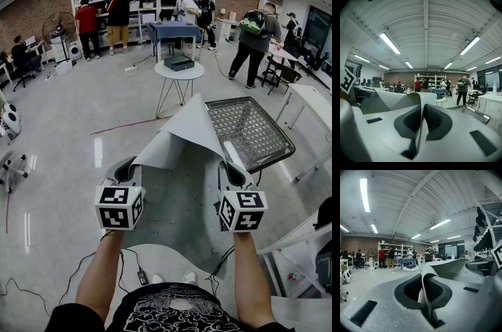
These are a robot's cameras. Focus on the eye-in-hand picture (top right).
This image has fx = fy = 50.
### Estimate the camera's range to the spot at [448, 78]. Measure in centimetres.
459.1 centimetres.

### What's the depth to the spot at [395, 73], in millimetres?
5070 millimetres.

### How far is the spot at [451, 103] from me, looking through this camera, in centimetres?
240.4 centimetres.

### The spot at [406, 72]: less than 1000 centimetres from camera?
Yes.

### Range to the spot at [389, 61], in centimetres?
348.4 centimetres.

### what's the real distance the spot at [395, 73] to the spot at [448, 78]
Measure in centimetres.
580.4 centimetres.

